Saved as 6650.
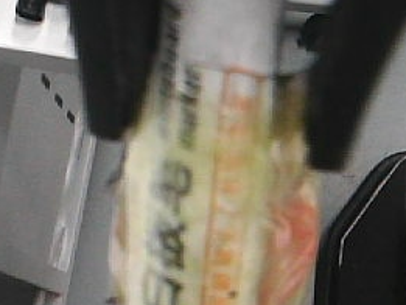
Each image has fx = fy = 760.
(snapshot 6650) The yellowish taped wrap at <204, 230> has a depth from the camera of 3.5 inches.
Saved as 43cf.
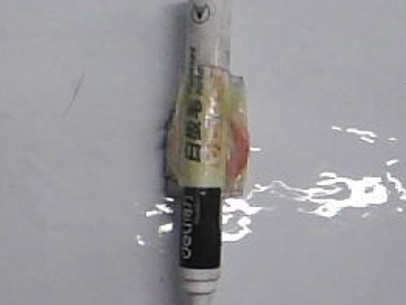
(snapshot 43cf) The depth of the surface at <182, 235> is 9.7 inches.
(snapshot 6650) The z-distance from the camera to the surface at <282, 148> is 3.7 inches.
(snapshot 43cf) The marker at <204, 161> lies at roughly 9.5 inches from the camera.
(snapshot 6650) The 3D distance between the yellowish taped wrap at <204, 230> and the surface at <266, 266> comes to 0.6 inches.
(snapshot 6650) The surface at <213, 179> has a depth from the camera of 3.4 inches.
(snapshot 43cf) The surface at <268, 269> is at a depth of 10.9 inches.
